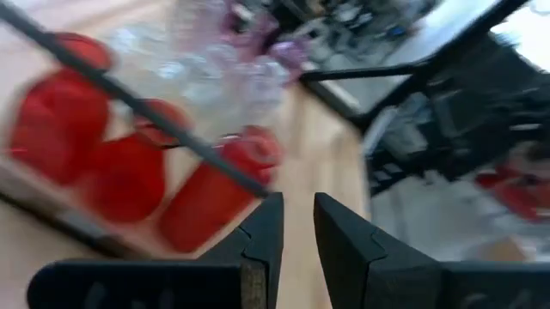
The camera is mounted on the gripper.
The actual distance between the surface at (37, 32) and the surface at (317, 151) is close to 49.6 cm.
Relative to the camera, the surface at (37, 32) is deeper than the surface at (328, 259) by 4.5 cm.
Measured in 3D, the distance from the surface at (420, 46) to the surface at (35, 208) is 448.4 cm.
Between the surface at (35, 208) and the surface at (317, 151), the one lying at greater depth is the surface at (317, 151).
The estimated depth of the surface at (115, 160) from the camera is 20.3 cm.
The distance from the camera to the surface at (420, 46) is 381.7 cm.
